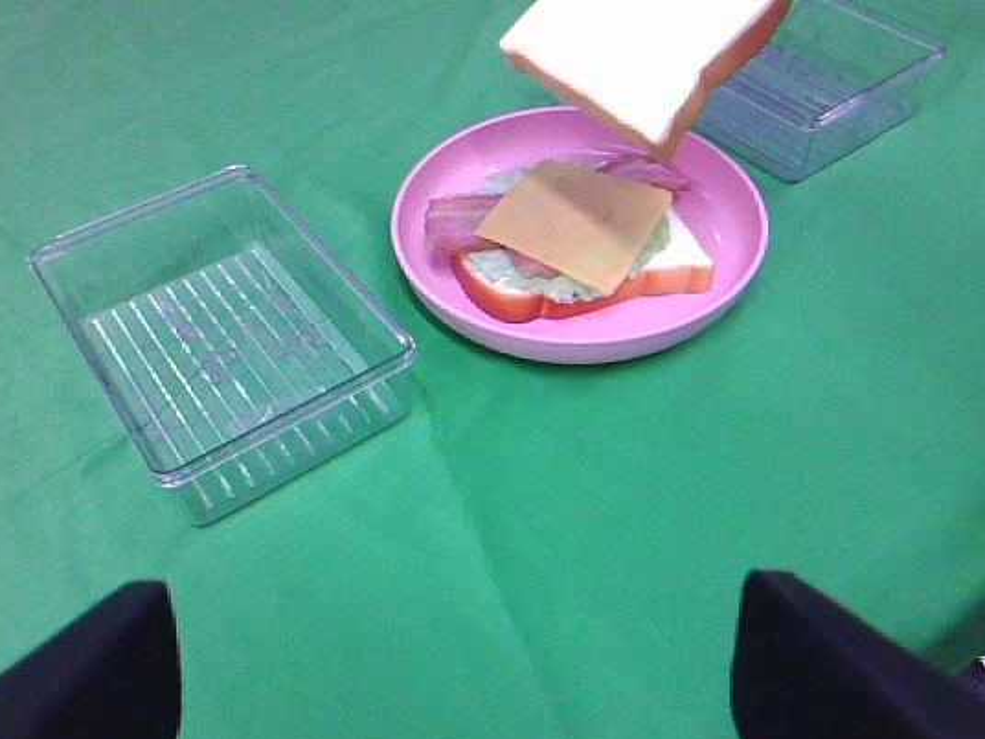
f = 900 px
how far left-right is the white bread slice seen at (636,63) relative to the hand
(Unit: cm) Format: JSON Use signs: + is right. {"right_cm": 8.8}
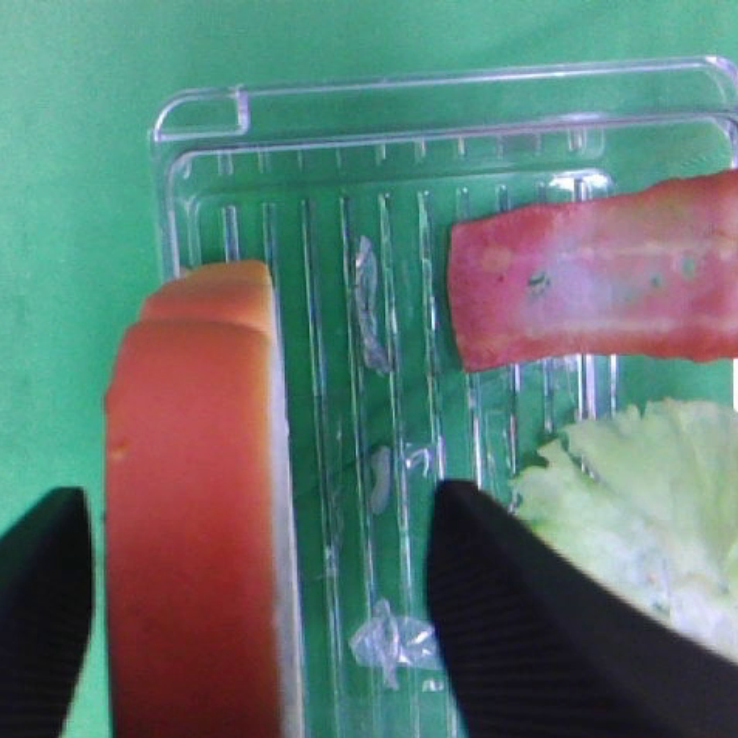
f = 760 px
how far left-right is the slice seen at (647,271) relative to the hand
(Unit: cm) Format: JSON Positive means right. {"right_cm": 10.4}
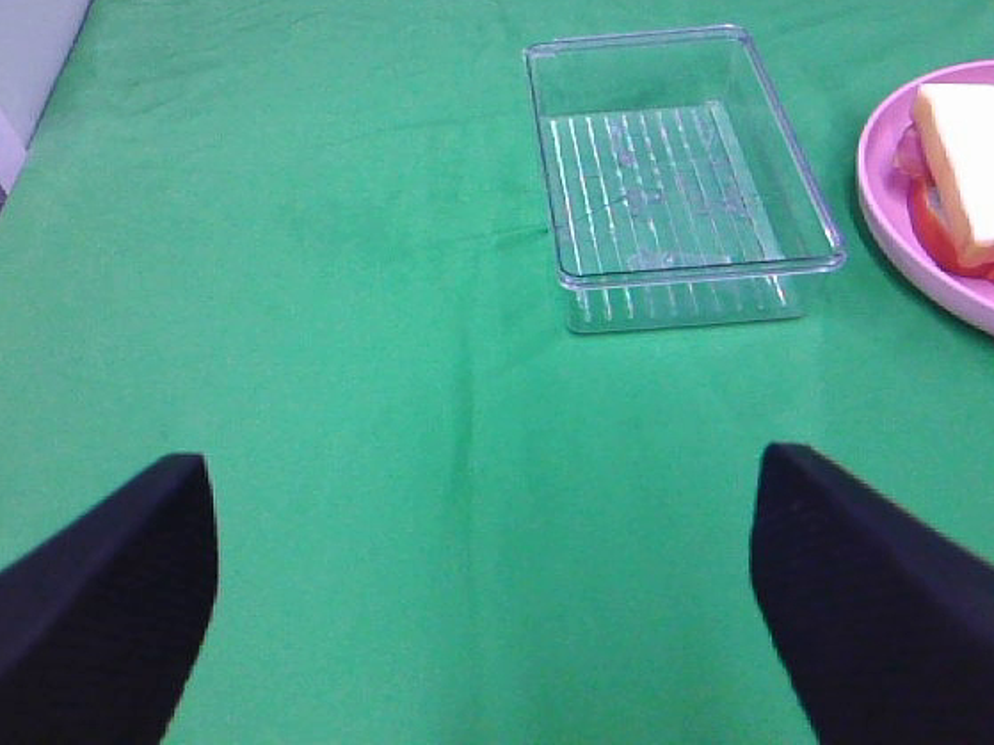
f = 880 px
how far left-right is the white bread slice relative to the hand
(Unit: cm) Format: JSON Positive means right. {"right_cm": 26.0}
